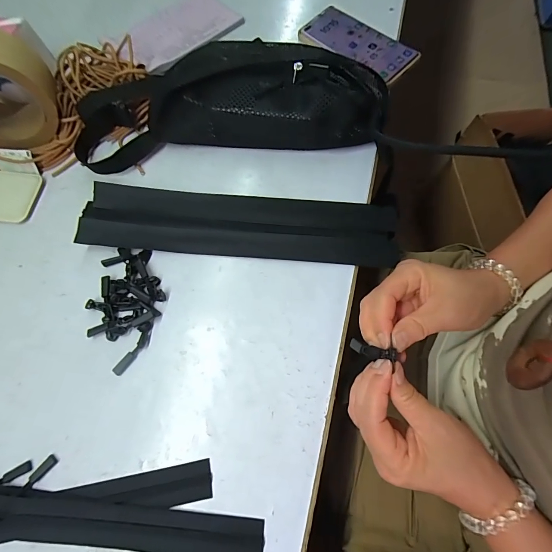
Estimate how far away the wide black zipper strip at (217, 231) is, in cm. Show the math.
Edge pixels: (82, 212), (395, 239)
Physical size across the line of sight ≈ 35.4 cm
Apparent size = √((395 - 82)² + (239 - 212)²) = 314 px
Focal length ≈ 310 px
Distance from the camera = focal length · physical size / apparent size = 310 · 35.4 / 314 = 34.9 cm
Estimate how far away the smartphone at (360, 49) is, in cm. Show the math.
Edge pixels: (310, 20), (409, 68)
Physical size across the line of sight ≈ 15.6 cm
Apparent size = √((409 - 310)² + (68 - 20)²) = 110 px
Distance from the camera = focal length · physical size / apparent size = 310 · 15.6 / 110 = 44.0 cm
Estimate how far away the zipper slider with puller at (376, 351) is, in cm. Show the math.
Edge pixels: (349, 346), (398, 357)
Physical size across the line of sight ≈ 4.3 cm
Apparent size = √((398 - 349)² + (357 - 346)²) = 50 px
Distance from the camera = focal length · physical size / apparent size = 310 · 4.3 / 50 = 26.7 cm
